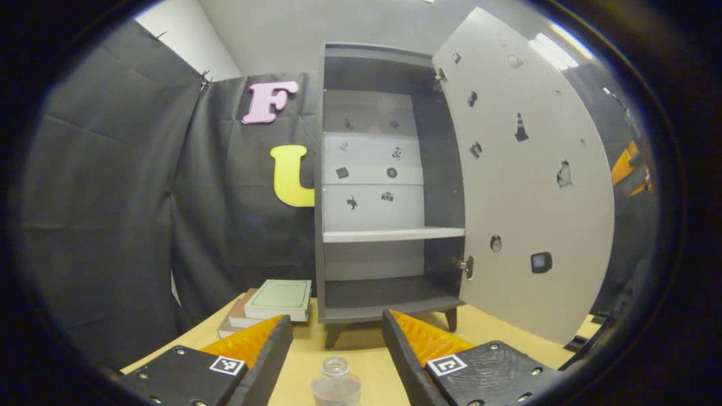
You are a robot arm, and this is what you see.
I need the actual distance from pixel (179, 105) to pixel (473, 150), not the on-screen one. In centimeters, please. Estimated: 132.7 cm.
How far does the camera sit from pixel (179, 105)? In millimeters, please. Maybe 699 mm.
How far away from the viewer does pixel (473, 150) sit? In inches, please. Somewhere near 18.1 in.
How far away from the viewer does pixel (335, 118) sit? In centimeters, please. It's about 78.1 cm away.
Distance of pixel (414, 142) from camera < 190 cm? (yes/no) Yes.
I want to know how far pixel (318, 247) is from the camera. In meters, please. Maybe 0.417 m.
